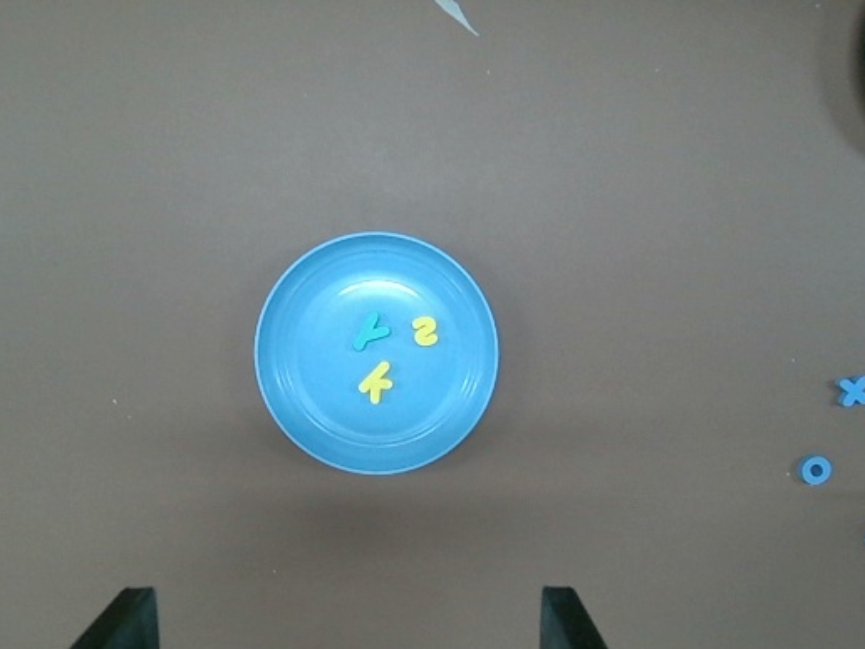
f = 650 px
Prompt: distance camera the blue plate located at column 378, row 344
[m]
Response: 0.54 meters

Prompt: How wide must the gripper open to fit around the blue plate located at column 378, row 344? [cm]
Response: 20 centimeters

